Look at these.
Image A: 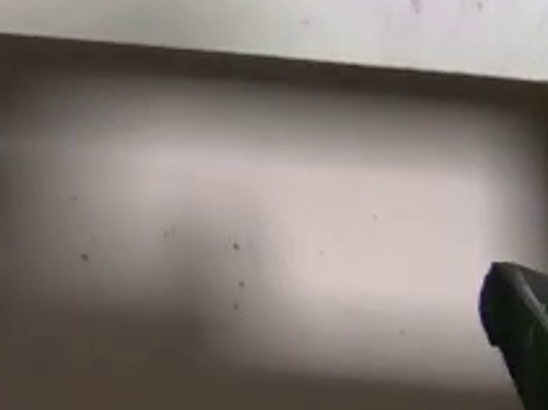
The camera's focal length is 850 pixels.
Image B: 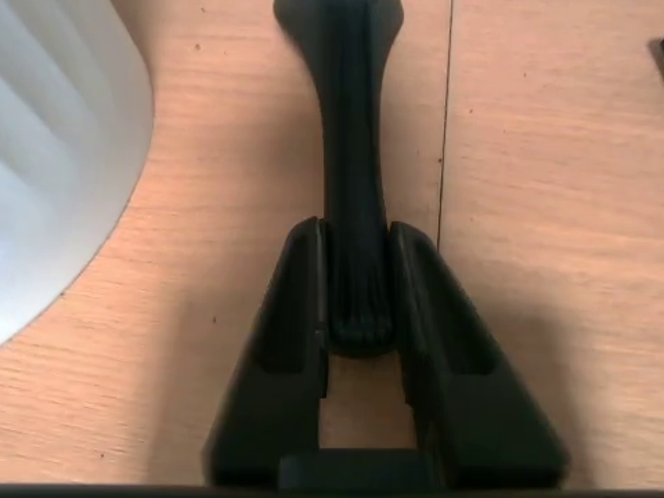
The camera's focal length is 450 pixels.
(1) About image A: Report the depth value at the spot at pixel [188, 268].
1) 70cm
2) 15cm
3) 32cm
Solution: 3)
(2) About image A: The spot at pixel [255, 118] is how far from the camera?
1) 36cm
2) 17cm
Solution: 1)
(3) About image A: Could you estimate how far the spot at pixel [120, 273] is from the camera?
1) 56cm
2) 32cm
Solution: 2)
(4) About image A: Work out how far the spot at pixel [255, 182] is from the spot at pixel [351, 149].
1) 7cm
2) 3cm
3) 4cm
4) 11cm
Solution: 3)
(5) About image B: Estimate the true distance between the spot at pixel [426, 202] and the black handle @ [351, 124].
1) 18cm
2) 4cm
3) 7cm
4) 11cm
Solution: 2)
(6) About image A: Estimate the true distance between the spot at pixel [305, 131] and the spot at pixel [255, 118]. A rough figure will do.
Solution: 2cm
